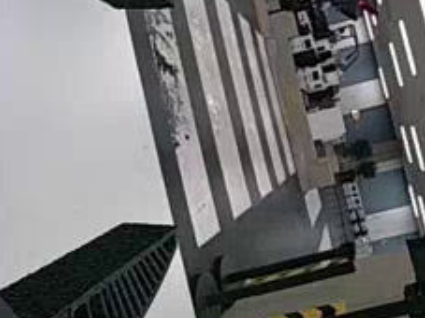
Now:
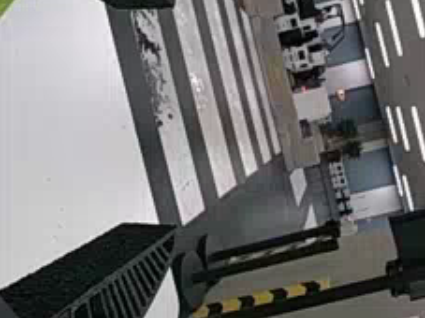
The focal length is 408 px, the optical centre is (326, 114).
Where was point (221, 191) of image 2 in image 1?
[236, 212]
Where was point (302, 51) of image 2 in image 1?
[316, 71]
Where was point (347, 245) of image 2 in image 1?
[363, 268]
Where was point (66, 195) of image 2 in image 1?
[90, 218]
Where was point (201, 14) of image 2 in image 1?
[218, 37]
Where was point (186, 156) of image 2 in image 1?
[202, 177]
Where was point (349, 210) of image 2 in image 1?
[364, 231]
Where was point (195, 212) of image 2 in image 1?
[210, 233]
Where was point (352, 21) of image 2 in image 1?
[366, 41]
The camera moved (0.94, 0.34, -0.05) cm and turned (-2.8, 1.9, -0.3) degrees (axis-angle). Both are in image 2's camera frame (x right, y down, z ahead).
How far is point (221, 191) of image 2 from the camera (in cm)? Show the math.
In image 1: (236, 212)
Lens distortion: small
Corrected for the turn = (236, 212) rotated by (2.8, -1.9, 0.3) degrees = (222, 191)
Shift in x = 222 - 221 = 1 px, too small to triangulate
Depth ≈ 329.1 cm
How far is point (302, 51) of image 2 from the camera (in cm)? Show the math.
In image 1: (316, 71)
Lens distortion: small
Corrected for the turn = (316, 71) rotated by (2.8, -1.9, 0.3) degrees = (303, 51)
Shift in x = 303 - 302 = 1 px, too small to triangulate
Depth ≈ 939.2 cm
